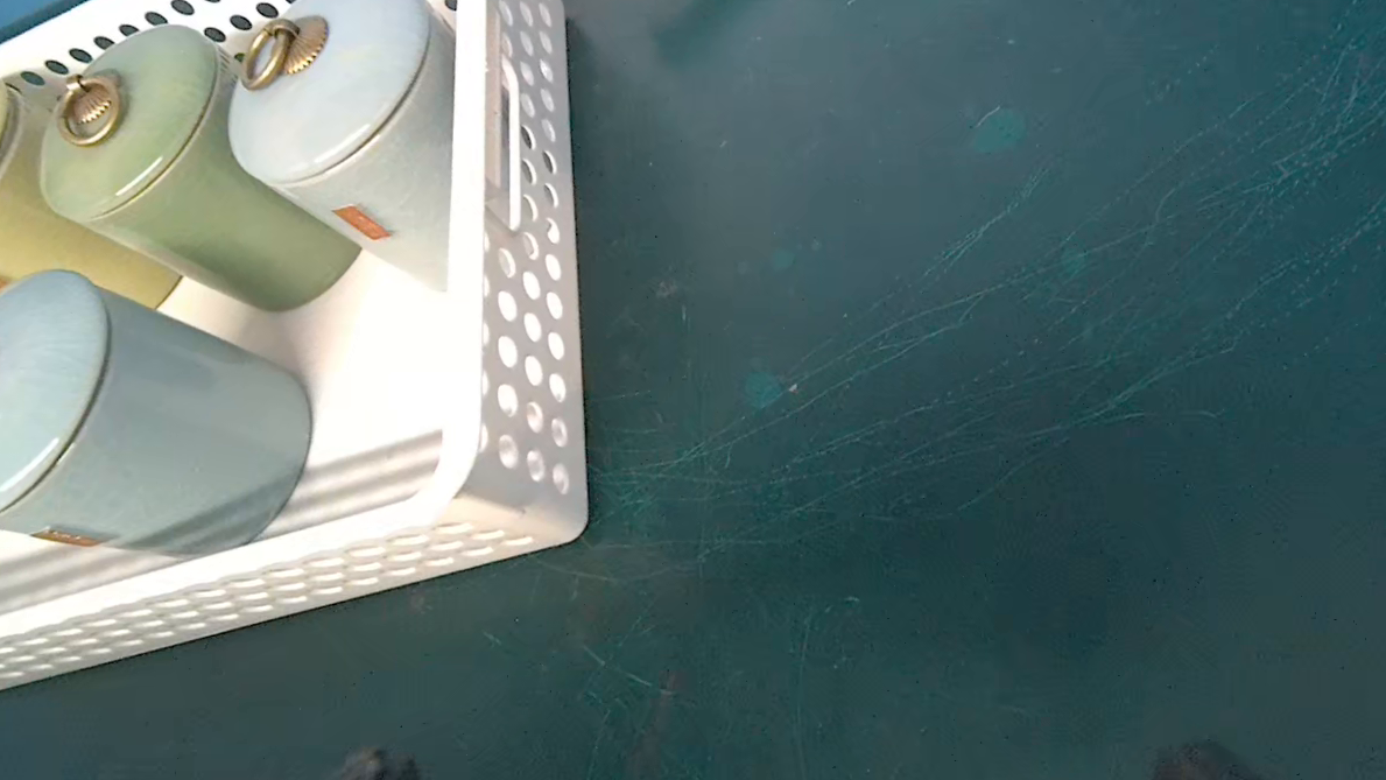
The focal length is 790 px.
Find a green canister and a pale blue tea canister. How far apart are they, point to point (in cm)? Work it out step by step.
Green canister: pixel (136, 159), depth: about 28.2 cm
Pale blue tea canister: pixel (98, 426), depth: about 25.3 cm
Gap in the image plane: about 8.8 cm
Depth gap = 28.2 - 25.3 = 2.9 cm
Straight-line distance = sqrt(gap in the image plane^2 + depth gap^2) = sqrt(8.8^2 + 2.9^2) = 9.3 cm
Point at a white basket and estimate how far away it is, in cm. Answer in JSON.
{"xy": [440, 484], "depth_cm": 20.1}
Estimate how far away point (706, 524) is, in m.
0.262
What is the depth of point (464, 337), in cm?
21.7
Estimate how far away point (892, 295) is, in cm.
27.2
